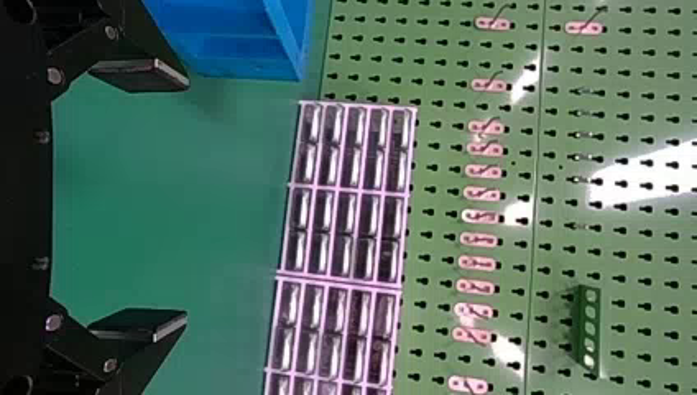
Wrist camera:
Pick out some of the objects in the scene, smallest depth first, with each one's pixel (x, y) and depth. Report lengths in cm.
1. blue plastic bin: [216, 38], 26.6 cm
2. green terminal block: [587, 318], 68.7 cm
3. green perforated board: [553, 241], 74.8 cm

